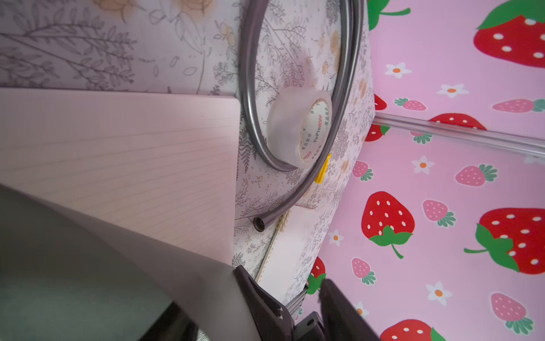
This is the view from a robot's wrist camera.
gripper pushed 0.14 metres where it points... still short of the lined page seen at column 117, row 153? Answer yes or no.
no
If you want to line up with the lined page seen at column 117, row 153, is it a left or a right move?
left
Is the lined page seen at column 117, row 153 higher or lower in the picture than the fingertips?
higher
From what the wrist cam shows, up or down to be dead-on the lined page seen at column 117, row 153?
up
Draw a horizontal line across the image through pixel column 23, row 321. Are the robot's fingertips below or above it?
above
